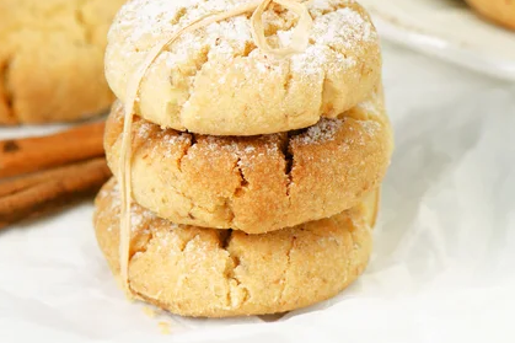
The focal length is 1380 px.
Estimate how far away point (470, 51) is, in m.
0.297
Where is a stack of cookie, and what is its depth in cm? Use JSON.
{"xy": [242, 149], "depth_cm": 24.3}
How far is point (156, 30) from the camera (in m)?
0.243
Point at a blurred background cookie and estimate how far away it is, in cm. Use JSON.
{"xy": [23, 41], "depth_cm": 33.5}
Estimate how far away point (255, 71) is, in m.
0.233
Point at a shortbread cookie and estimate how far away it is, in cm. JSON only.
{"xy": [255, 171], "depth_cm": 24.0}
